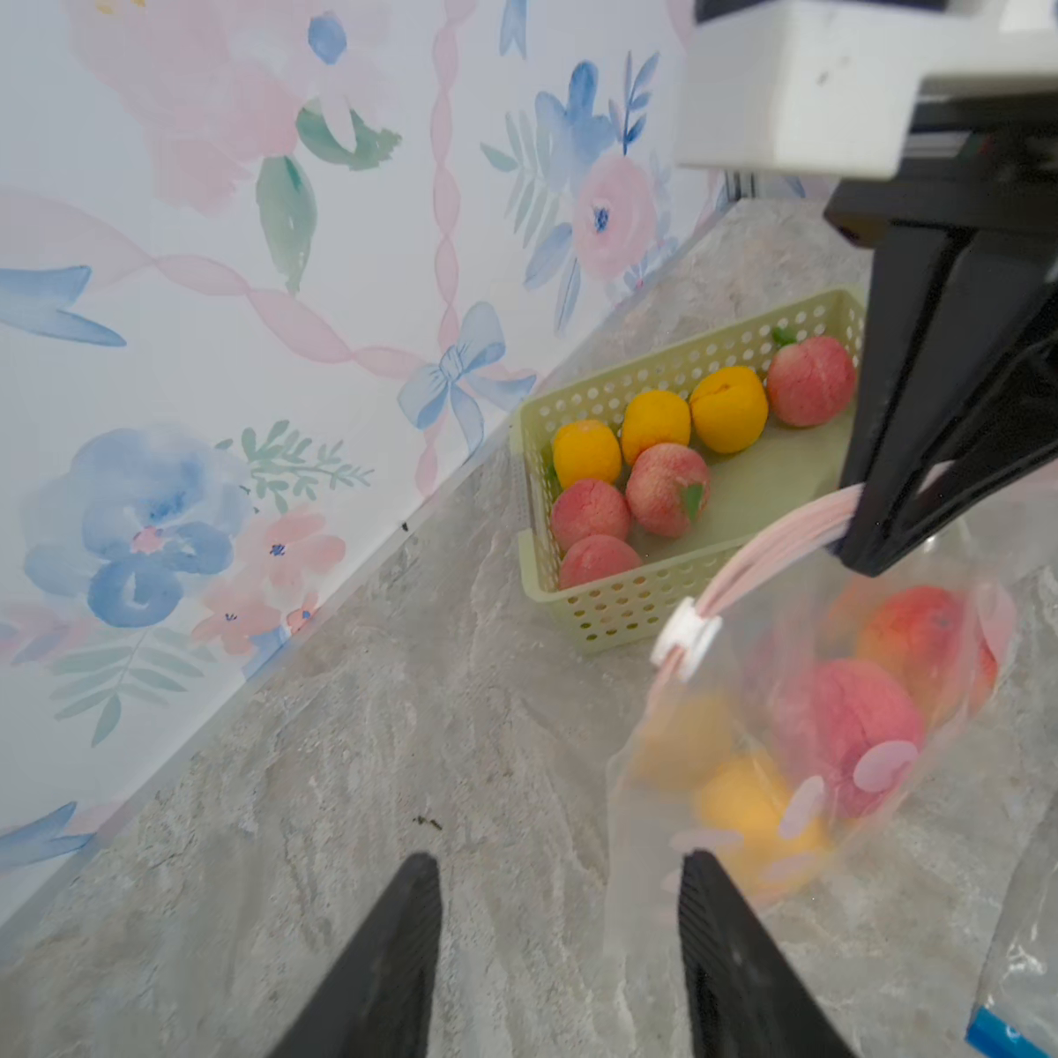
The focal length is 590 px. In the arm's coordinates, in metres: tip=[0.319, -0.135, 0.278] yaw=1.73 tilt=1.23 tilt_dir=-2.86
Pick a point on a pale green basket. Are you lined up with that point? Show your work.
Pale green basket: pixel (783, 472)
Going straight down, the gripper lands at: (743, 1030)
Gap right in the image: about 0.099 m
Gap up in the image: about 0.334 m
Image right, in the arm's axes = (cos(yaw), sin(yaw)) = (cos(1.73), sin(1.73)) = (-0.159, 0.987)
Image up, in the arm's axes = (-sin(yaw), cos(yaw)) = (-0.987, -0.159)
Move = gap right * image right + gap up * image up = 0.099 * (-0.159, 0.987) + 0.334 * (-0.987, -0.159) = (-0.345, 0.045) m
Goal = tip + move = (0.319, -0.135) + (-0.345, 0.045) = (-0.026, -0.090) m
Distance to move = sqrt((-0.345)^2 + 0.045^2) = 0.348 m
Lined up (within 0.02 m)? 0.348 >= 0.02, so no
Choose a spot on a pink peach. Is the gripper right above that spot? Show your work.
Pink peach: pixel (672, 475)
Going straight down, the gripper lands at: (743, 1030)
Gap right in the image: about 0.015 m, ignoring height (the point only appears left of the landing spot because of the viewpoint)
Gap up in the image: about 0.298 m
Image right, in the arm's axes = (cos(yaw), sin(yaw)) = (cos(1.73), sin(1.73)) = (-0.159, 0.987)
Image up, in the arm's axes = (-sin(yaw), cos(yaw)) = (-0.987, -0.159)
Move = gap right * image right + gap up * image up = 0.015 * (-0.159, 0.987) + 0.298 * (-0.987, -0.159) = (-0.297, -0.033) m
Goal = tip + move = (0.319, -0.135) + (-0.297, -0.033) = (0.022, -0.168) m
Distance to move = sqrt((-0.297)^2 + (-0.033)^2) = 0.299 m
Lined up (within 0.02 m)? 0.299 >= 0.02, so no
